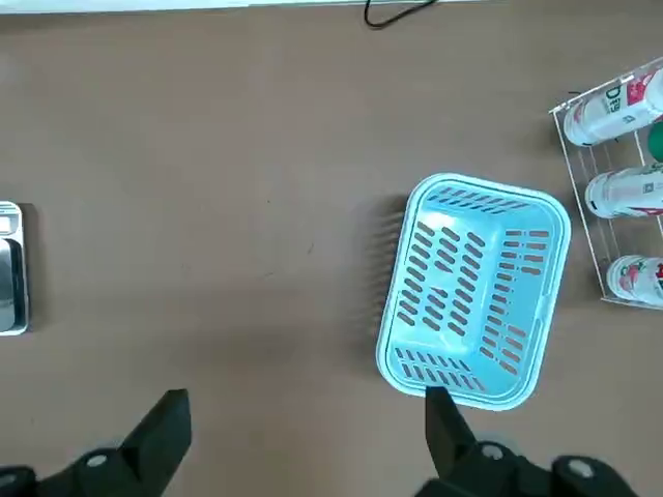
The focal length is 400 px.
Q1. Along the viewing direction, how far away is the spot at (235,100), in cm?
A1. 61.3

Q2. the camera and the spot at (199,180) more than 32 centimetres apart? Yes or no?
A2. yes

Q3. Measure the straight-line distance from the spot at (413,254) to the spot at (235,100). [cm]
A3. 36.2

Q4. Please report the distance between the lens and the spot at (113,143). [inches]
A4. 24.2

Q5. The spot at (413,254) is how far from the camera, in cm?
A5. 62.7

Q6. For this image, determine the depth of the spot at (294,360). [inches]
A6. 24.9

